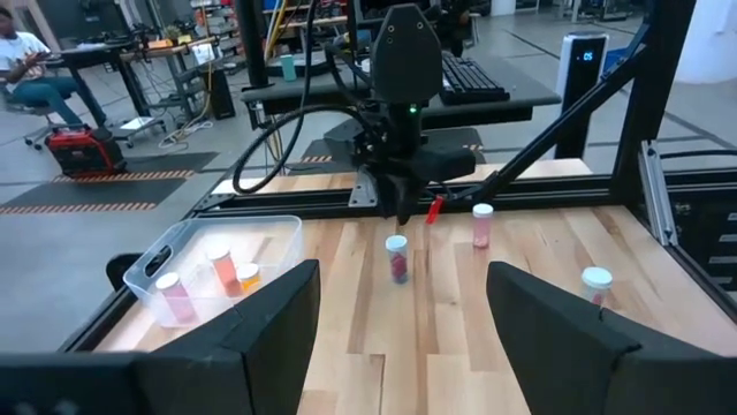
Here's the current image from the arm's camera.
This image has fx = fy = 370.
Should a stitched panorama frame go on the right or left edge to reveal more space on the side of the gripper opposite the small medicine bottle at pixel (481, 209)?
left

One person says the white cap at pixel (597, 277) is left of the small medicine bottle at pixel (481, 209) in the camera view; another says right. Which word did the correct person use: left or right?
right

